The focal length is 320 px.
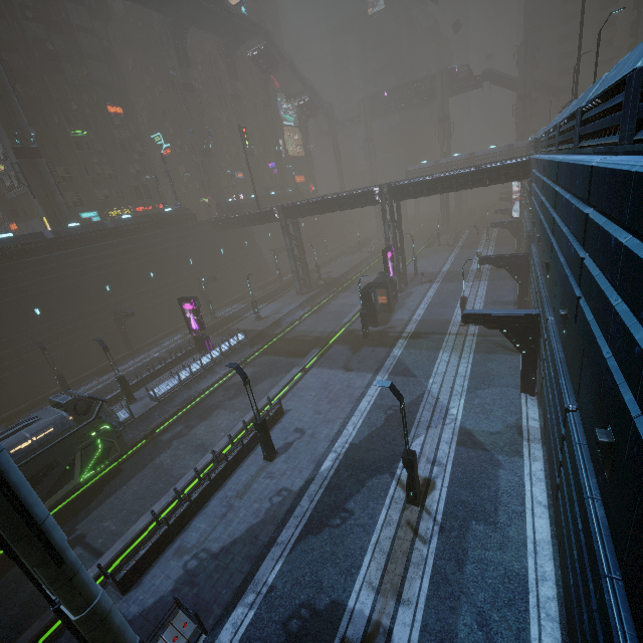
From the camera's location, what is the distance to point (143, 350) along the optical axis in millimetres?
36375

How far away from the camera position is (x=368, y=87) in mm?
79312

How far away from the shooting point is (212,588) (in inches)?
460

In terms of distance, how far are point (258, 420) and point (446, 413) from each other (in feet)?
33.5

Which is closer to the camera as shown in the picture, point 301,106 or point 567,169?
point 567,169

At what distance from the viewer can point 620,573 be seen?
5.12 meters

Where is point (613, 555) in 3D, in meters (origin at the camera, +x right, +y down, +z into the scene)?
(4.87, 3.89, 5.36)

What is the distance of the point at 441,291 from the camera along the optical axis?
3547 centimetres

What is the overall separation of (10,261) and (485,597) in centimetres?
4000

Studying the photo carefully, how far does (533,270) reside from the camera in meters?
20.9

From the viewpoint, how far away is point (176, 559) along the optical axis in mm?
12961

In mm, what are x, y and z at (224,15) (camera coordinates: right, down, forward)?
(-14013, -44218, 46469)

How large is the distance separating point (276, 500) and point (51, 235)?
3370 centimetres

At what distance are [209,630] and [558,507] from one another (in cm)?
1162

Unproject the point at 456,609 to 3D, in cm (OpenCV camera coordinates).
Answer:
(412, 878, 980)

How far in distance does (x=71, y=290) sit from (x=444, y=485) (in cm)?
3703

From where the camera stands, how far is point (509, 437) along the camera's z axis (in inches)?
607

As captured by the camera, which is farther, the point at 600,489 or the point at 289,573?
the point at 289,573

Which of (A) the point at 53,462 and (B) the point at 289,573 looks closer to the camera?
(B) the point at 289,573

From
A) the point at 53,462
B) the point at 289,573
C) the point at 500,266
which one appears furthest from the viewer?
the point at 500,266

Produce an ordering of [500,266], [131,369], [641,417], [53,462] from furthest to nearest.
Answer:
[131,369], [500,266], [53,462], [641,417]

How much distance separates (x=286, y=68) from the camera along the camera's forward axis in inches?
2399

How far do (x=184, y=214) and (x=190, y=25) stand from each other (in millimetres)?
27125
